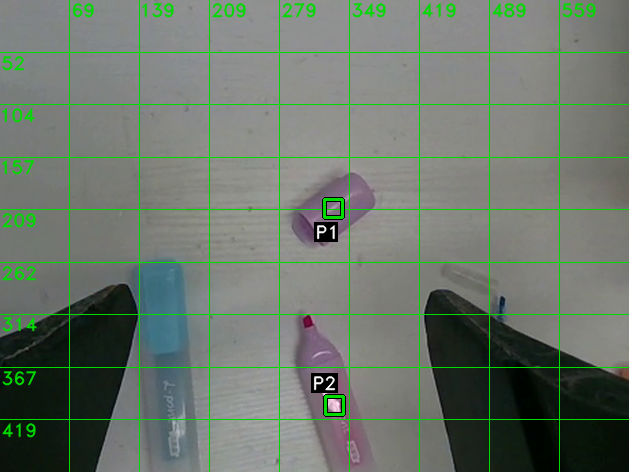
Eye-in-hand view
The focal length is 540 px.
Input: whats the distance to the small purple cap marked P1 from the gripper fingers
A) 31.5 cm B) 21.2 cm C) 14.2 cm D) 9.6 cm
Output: C) 14.2 cm
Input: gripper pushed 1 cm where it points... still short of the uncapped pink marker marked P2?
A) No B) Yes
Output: B) Yes
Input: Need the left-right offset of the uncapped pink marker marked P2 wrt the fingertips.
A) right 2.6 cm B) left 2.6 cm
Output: A) right 2.6 cm
